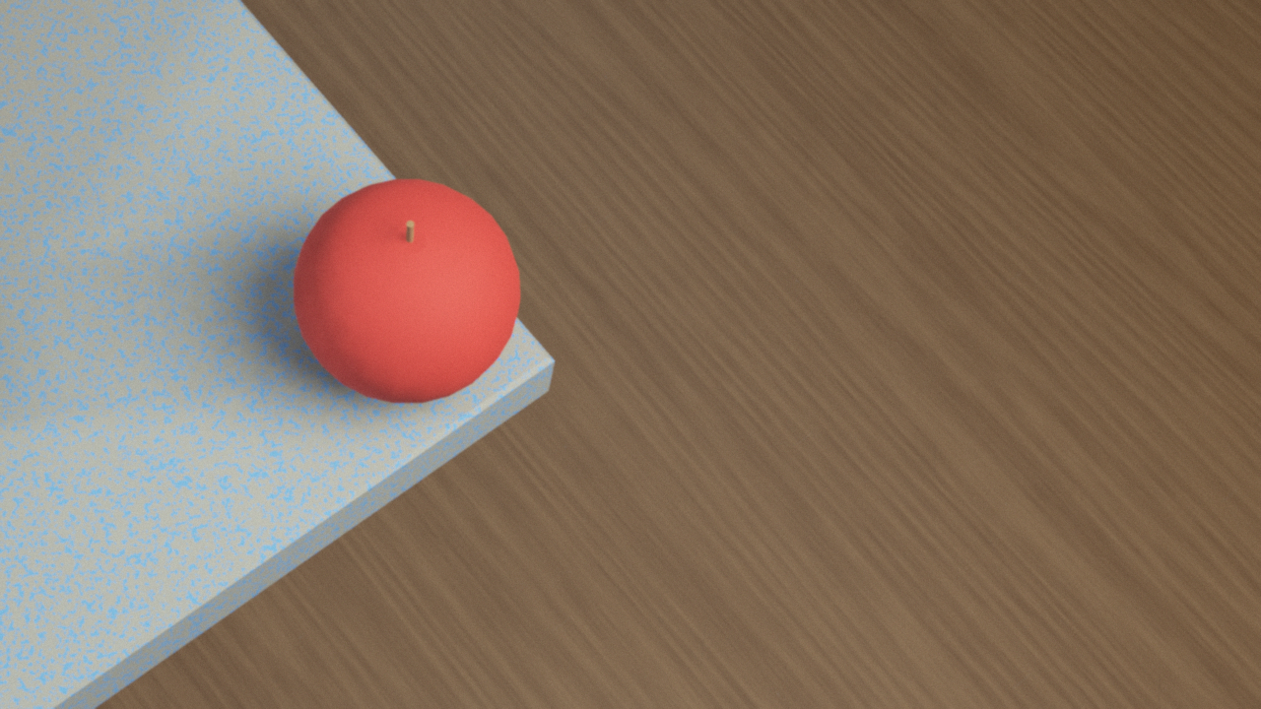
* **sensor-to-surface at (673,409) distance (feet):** 5.6
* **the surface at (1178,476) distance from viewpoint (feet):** 5.8
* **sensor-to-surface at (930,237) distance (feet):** 6.0
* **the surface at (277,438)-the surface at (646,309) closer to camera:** surface at (277,438)
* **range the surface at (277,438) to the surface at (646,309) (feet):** 3.7
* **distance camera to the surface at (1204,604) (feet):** 5.6
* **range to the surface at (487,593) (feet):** 5.3
